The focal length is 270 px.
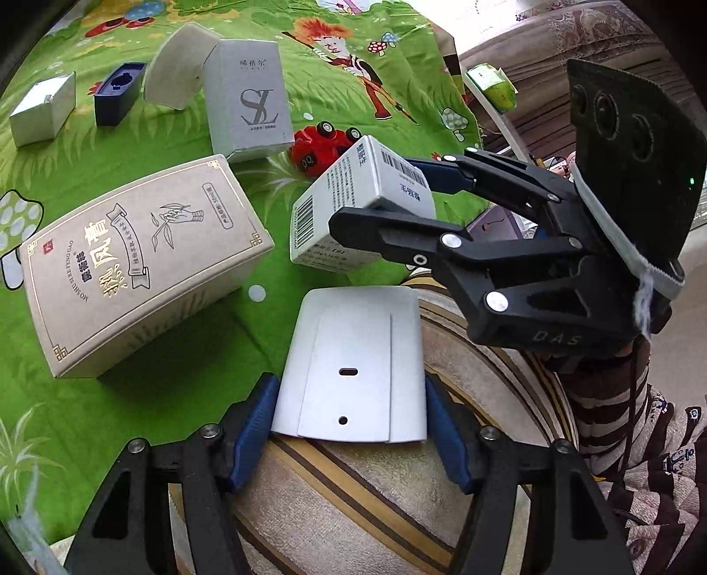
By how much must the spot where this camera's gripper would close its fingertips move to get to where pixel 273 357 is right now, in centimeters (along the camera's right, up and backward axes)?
(-4.0, 0.7, -1.0)

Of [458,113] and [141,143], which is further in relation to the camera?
[458,113]

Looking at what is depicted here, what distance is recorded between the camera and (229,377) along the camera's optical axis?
0.124 metres

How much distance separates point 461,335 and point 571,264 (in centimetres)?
8.3

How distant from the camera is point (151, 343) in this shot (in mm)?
104

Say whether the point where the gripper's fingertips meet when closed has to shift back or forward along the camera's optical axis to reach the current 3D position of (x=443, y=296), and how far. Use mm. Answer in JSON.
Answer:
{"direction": "forward", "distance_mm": 50}

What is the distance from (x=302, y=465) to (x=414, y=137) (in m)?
0.383

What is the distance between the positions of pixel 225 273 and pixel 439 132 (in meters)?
0.415

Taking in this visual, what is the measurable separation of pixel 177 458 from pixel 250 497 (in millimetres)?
32

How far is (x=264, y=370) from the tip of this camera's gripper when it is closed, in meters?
0.044

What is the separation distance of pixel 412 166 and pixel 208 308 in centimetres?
12.5

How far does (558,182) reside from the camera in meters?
0.109

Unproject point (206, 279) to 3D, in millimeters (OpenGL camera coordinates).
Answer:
(-48, 9, -83)

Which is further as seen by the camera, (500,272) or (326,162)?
(326,162)

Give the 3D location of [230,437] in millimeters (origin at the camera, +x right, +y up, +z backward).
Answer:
(-37, -41, -73)

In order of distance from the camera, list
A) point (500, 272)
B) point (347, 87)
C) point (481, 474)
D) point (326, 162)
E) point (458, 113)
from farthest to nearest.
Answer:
point (458, 113) → point (347, 87) → point (326, 162) → point (500, 272) → point (481, 474)

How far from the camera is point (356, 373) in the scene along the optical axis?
0.109 m

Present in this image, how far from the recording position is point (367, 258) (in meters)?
0.145

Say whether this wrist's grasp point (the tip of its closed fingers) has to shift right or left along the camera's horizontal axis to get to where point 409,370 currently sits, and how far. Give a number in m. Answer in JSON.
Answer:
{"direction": "right", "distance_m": 0.025}

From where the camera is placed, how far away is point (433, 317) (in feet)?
0.536

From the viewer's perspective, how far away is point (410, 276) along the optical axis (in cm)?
22.4

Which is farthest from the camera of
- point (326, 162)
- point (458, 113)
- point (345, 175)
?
point (458, 113)

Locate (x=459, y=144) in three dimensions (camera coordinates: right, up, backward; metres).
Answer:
(0.199, 0.289, -0.397)

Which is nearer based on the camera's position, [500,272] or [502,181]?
[500,272]

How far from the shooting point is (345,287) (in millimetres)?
140

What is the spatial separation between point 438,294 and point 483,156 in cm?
9.8

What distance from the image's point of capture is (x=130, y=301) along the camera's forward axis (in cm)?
6.5
